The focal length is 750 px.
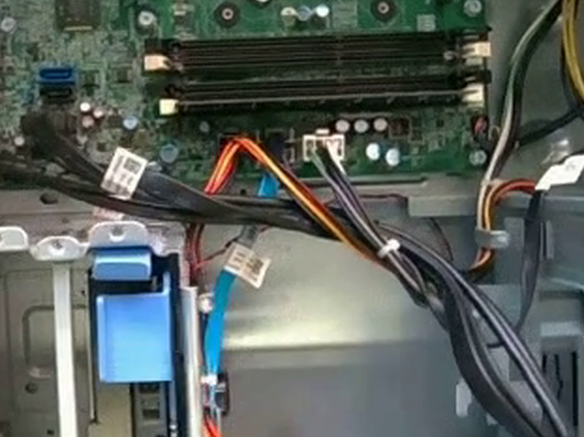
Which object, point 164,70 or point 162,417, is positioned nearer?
point 162,417

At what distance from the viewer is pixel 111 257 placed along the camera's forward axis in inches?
8.35

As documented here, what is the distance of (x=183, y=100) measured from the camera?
33.9 centimetres

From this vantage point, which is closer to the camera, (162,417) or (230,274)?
(162,417)

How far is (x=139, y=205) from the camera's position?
29.4cm

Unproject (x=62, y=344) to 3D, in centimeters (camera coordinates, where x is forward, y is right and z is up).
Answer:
(21.6, -6.9, -3.8)

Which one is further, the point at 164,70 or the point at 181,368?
the point at 164,70

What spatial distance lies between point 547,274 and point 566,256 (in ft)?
0.066

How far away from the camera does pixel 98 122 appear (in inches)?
13.63

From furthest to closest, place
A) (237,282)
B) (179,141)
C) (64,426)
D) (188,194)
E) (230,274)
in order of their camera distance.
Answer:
(237,282), (179,141), (230,274), (188,194), (64,426)

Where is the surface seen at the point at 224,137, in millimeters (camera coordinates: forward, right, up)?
(334, -31, 36)

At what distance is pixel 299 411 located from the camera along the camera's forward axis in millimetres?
387

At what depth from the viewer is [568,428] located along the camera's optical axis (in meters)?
0.272

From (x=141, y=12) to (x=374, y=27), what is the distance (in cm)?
11.2

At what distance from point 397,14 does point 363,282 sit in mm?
134

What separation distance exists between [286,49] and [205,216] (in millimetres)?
100

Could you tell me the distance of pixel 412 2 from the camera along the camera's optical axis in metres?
0.368

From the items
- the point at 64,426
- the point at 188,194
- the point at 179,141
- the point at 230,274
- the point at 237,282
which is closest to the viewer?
the point at 64,426

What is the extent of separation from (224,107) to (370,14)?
3.38 inches

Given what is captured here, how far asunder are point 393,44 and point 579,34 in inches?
3.94

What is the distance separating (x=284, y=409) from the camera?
0.386m

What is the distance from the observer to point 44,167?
29.7cm

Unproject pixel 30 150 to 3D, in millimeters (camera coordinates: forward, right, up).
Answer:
(339, -123, 32)
